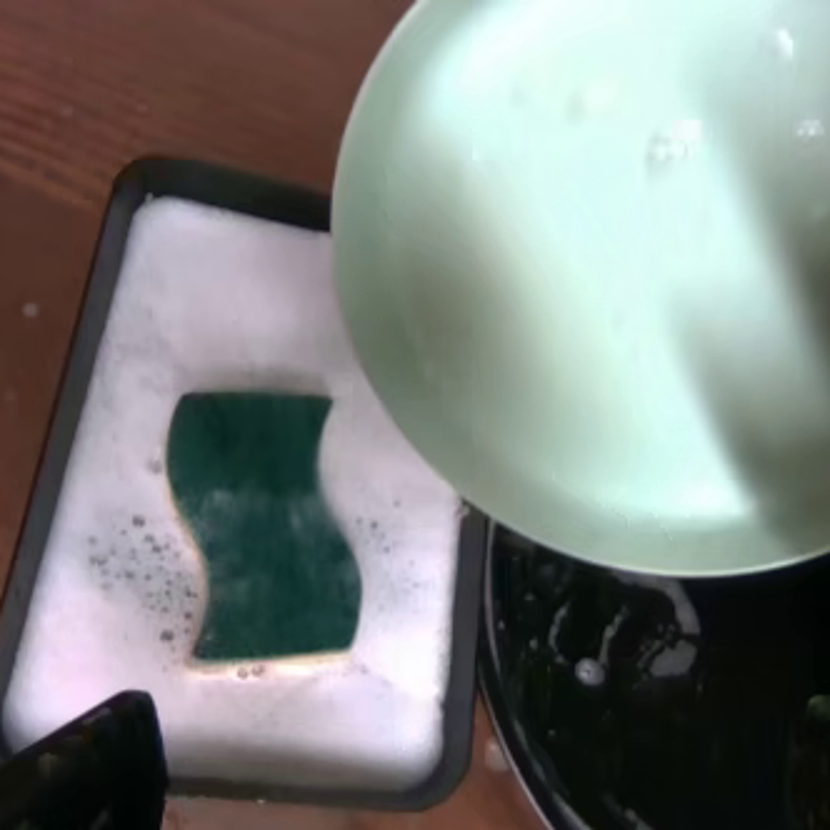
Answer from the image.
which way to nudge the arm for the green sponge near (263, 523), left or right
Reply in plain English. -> Relative to my fingers, the green sponge near (263, 523) is on my left.
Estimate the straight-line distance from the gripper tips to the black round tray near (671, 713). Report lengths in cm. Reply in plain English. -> The gap from the gripper tips to the black round tray near (671, 713) is around 34.1 cm.
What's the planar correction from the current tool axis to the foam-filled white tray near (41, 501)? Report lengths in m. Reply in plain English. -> To line the gripper up with the foam-filled white tray near (41, 501) in its own frame, it should move 0.178 m to the left and 0.091 m down.
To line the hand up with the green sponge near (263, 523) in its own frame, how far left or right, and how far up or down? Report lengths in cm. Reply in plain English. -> In the gripper frame, pointing the fingers straight at the green sponge near (263, 523) calls for a shift of 9.1 cm to the left and 10.8 cm down.
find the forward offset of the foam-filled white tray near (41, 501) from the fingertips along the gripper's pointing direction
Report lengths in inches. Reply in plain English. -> Measured along the approach axis, the fingertips are short of the foam-filled white tray near (41, 501) by 8.5 in.
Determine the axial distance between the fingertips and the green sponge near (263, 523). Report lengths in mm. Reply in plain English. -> The forward distance from the fingertips along the gripper's axis to the green sponge near (263, 523) is 226 mm.
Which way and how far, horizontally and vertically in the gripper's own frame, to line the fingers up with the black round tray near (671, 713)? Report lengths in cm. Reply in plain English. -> To center the black round tray near (671, 713) on the tool axis, the gripper moves 9.7 cm to the right and 22.5 cm down.
